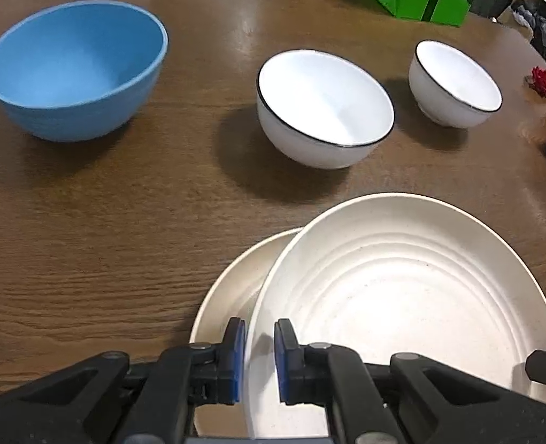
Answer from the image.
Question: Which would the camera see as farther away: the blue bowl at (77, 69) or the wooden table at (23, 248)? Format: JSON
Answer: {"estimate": "blue bowl"}

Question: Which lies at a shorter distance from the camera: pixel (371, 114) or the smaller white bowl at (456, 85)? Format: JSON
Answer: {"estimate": "pixel (371, 114)"}

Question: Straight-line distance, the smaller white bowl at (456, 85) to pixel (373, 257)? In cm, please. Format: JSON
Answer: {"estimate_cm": 34.9}

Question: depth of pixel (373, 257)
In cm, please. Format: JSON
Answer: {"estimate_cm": 20.2}

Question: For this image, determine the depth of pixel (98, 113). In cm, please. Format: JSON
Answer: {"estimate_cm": 25.1}

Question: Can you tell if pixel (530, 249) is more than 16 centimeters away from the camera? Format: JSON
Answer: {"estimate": true}

